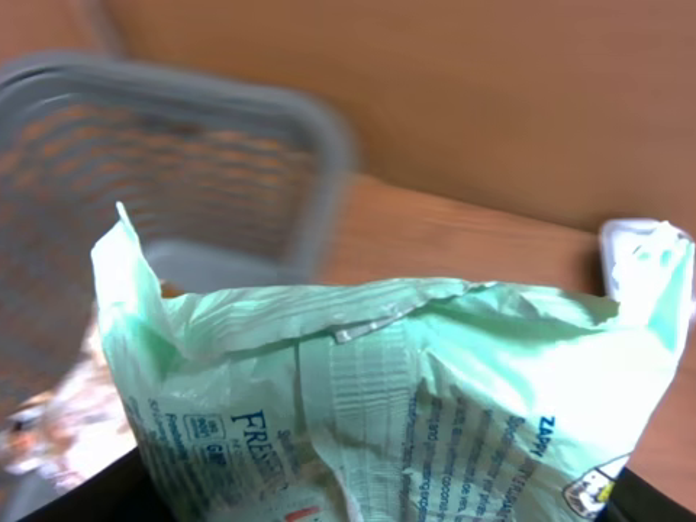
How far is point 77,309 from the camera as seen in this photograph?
52.2 centimetres

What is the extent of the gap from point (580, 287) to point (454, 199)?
0.21 m

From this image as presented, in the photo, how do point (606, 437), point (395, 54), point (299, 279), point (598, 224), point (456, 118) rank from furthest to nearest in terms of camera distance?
point (598, 224) > point (456, 118) > point (395, 54) > point (299, 279) > point (606, 437)

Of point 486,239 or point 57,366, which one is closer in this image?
point 57,366

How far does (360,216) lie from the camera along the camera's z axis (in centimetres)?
65.9

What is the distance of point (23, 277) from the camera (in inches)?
17.64

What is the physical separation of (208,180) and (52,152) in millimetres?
137

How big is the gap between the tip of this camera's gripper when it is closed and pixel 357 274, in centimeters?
52.3

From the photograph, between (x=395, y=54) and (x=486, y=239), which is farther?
(x=486, y=239)

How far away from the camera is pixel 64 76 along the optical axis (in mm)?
391

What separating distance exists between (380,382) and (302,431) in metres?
0.01

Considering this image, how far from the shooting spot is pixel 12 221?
42.5cm

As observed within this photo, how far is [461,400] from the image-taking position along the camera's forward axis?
5.9cm

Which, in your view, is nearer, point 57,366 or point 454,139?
point 57,366

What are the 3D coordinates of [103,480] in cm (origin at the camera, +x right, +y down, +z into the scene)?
(-3.2, 2.9, 6.4)

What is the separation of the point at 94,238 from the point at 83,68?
201 mm

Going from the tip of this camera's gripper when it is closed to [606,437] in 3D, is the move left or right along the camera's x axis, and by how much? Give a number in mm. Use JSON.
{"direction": "right", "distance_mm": 30}

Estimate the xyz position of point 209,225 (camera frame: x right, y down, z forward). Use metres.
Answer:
(-0.157, -0.040, 0.546)

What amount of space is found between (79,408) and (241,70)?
1.413ft

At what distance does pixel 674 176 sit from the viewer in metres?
0.53

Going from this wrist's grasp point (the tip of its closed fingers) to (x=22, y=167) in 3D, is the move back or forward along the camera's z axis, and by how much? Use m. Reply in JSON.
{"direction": "forward", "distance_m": 0.328}

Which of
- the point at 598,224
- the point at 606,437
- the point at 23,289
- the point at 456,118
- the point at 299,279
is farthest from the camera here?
the point at 598,224

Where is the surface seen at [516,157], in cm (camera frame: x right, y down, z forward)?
(21.2, -13.0, 57.8)

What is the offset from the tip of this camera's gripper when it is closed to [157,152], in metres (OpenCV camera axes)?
(-0.181, -0.135, 0.352)

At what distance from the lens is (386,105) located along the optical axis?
573mm

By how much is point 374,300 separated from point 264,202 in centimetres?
42.4

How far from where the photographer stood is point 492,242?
64.2 centimetres
